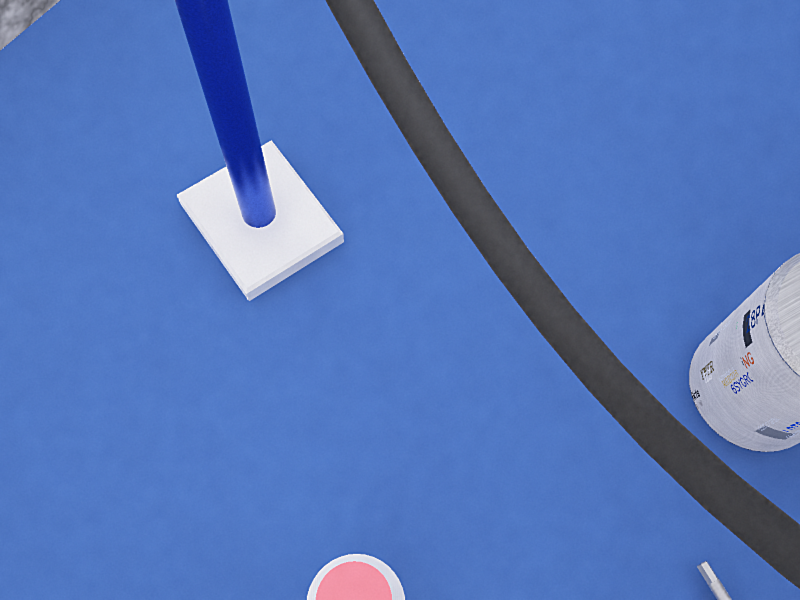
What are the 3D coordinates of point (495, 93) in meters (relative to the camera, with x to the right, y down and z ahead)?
(0.062, -0.134, 0.554)

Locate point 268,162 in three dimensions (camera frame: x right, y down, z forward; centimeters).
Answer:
(-7.9, -8.2, 51.3)

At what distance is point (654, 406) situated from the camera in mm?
198

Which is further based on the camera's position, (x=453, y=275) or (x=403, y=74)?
(x=453, y=275)

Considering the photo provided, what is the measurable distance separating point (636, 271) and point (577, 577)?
18.0cm

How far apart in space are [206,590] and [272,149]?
0.829ft

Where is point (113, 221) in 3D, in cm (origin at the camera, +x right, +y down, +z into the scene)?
(-17.1, -4.7, 51.3)

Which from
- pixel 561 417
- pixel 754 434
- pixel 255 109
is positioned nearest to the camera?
pixel 754 434

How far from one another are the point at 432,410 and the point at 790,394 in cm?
18.1

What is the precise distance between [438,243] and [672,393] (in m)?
0.16

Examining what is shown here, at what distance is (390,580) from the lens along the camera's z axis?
1.177 feet

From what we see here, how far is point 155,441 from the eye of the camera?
463 mm

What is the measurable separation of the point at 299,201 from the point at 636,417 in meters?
0.34

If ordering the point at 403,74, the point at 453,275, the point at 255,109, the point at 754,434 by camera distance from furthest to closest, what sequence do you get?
the point at 255,109 > the point at 453,275 > the point at 754,434 > the point at 403,74

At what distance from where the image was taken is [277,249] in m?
0.49

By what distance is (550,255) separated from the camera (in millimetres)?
511

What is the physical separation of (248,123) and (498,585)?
0.26 m

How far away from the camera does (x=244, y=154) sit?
42.5cm

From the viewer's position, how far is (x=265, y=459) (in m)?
0.46

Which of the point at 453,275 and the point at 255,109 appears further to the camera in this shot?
the point at 255,109

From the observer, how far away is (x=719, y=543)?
1.474 ft

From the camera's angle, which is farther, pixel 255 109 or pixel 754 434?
pixel 255 109

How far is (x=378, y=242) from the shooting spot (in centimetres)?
51.1
